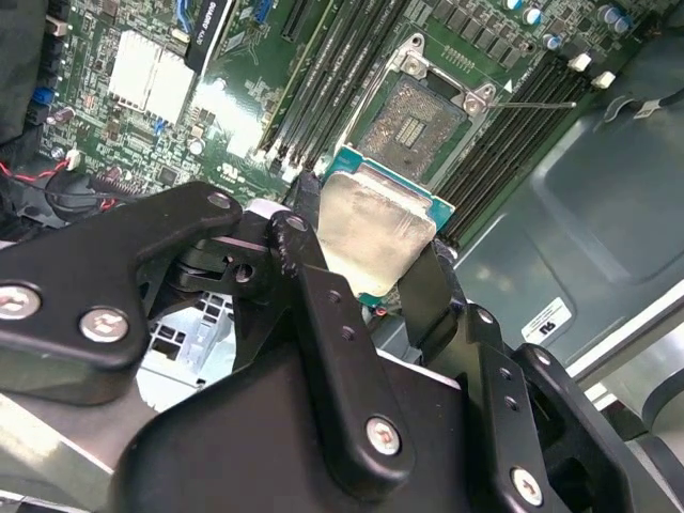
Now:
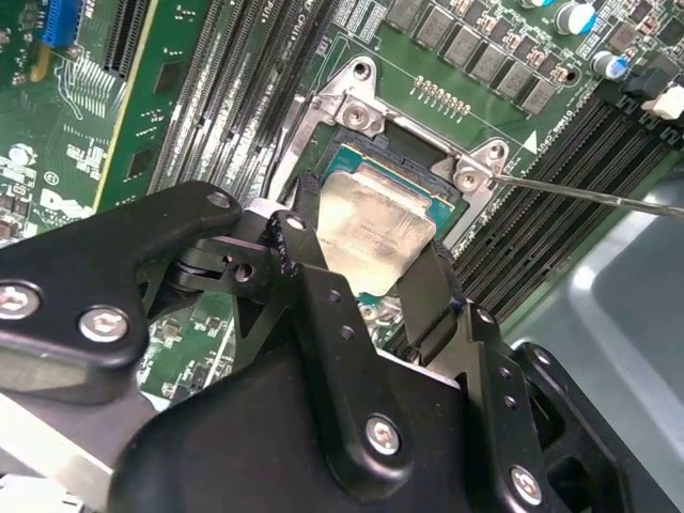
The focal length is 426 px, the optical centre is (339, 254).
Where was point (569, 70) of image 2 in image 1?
[529, 44]
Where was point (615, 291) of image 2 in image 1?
[556, 176]
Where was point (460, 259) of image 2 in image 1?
[465, 160]
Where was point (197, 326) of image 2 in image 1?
hidden
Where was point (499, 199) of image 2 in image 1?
[490, 120]
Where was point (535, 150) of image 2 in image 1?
[511, 90]
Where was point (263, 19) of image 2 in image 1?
[366, 12]
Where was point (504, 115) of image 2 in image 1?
[493, 69]
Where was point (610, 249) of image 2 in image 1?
[556, 153]
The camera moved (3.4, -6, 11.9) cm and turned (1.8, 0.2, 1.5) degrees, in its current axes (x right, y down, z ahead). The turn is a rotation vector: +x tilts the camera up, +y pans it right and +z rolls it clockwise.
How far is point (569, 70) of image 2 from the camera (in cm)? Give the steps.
Same point in image 1: (529, 44)
Lens distortion: small
With the camera's turn undone = (529, 44) rotated by (-1.8, -0.2, -1.5) degrees = (519, 56)
Shift in x = 519 - 569 = -50 px
Pixels from centre = 519 - 339 = 180 px
Depth = (focal length * move right - pixels from centre * move ahead) / shift = (426 * 3.4 - 180 * 11.9) / (-50) = (1448.4 - 2142) / (-50) = -693.6 / (-50) = 13.9 cm
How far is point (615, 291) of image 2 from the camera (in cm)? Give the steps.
Same point in image 1: (556, 176)
Lens distortion: small
With the camera's turn undone = (556, 176) rotated by (-1.8, -0.2, -1.5) degrees = (551, 184)
Shift in y = 184 - 291 = -107 px
Pixels from centre = 184 - 254 = -70 px
Depth = (focal length * move down - pixels from centre * move ahead) / shift = (426 * (-6) - (-70) * 11.9) / (-107) = (-2556 - (-833)) / (-107) = -1723 / (-107) = 16.1 cm
